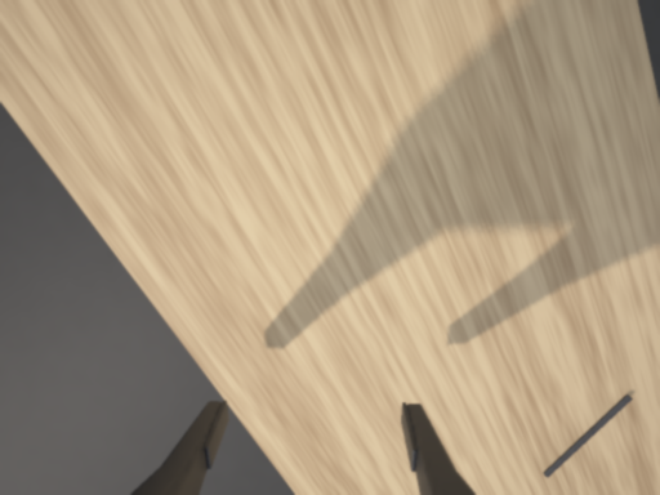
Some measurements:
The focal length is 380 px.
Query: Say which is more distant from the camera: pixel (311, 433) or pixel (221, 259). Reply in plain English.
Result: Pixel (311, 433), by depth.
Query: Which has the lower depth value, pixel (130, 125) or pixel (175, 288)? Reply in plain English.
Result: That would be pixel (130, 125).
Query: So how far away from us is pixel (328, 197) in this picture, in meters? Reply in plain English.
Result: 0.155 meters.
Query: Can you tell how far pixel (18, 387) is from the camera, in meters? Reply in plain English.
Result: Around 0.186 meters.
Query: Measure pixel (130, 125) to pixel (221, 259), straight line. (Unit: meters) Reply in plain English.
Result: Roughly 0.063 meters.
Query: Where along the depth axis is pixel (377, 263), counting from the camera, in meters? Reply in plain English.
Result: Close to 0.164 meters.
